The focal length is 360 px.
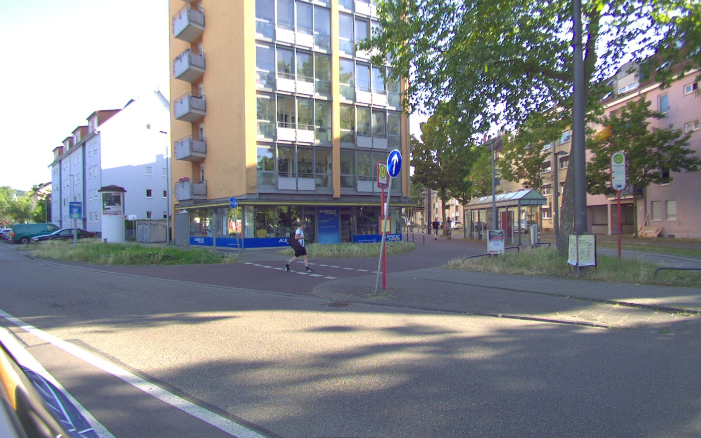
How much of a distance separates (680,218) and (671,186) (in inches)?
99.3

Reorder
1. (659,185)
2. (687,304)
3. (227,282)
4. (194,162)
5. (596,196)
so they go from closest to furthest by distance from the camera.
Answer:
(687,304), (227,282), (194,162), (659,185), (596,196)

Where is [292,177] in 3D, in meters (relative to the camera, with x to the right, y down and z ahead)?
(-3.23, -2.40, 22.44)

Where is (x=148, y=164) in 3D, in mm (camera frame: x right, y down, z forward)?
(-24790, -6514, 45939)

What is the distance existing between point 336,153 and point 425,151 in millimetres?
12721

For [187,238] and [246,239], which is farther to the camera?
[187,238]

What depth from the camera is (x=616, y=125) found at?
1077 inches

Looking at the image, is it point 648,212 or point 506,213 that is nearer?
point 506,213

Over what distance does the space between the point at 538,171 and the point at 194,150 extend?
3607 cm

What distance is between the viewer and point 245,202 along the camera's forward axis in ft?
63.9

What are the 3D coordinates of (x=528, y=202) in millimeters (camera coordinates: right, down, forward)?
(10227, -818, 20335)

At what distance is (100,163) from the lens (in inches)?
1669

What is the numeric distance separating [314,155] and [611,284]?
1598 centimetres

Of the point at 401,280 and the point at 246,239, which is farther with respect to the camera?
the point at 246,239

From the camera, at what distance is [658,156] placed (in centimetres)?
2651

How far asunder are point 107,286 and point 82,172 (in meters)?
49.4

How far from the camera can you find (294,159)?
21.1 metres

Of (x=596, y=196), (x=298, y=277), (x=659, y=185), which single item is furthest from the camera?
(x=596, y=196)

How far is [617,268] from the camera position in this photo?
36.0 feet

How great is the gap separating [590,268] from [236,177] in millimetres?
17708

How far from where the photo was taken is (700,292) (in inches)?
311

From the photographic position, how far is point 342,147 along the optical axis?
22.3 meters

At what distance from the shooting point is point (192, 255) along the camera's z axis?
15834 mm
